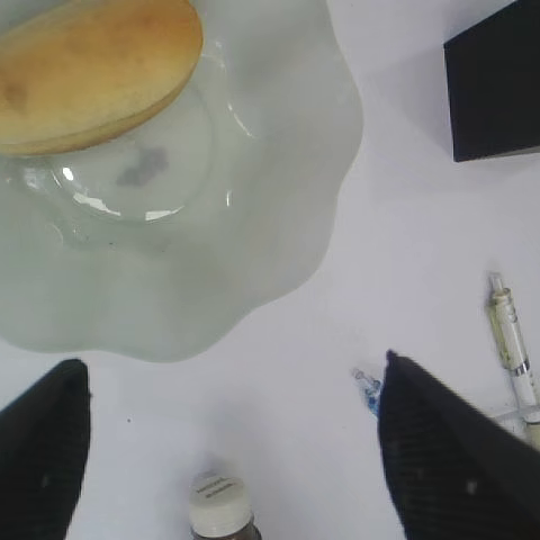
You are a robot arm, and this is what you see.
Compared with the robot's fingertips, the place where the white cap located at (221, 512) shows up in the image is lower.
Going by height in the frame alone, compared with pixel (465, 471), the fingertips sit higher.
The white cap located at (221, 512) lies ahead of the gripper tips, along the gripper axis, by 0.111m.
